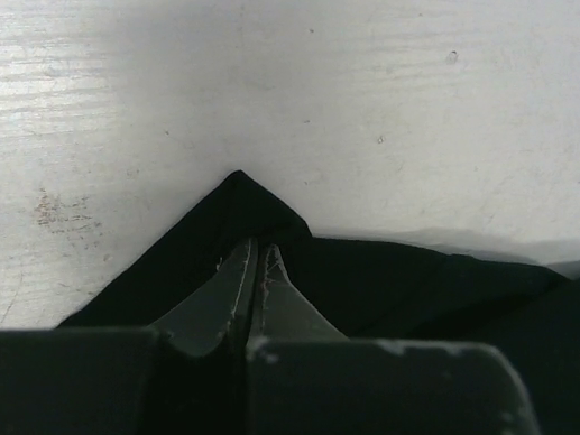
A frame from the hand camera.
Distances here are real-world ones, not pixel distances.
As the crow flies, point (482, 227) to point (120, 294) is 14.2 centimeters.
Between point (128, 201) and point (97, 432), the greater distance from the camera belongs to point (128, 201).
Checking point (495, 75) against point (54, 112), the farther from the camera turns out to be point (495, 75).
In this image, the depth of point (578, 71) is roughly 17.4 centimeters.
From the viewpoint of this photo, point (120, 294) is 14.2 centimeters away.
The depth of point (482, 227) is 18.3 centimeters.
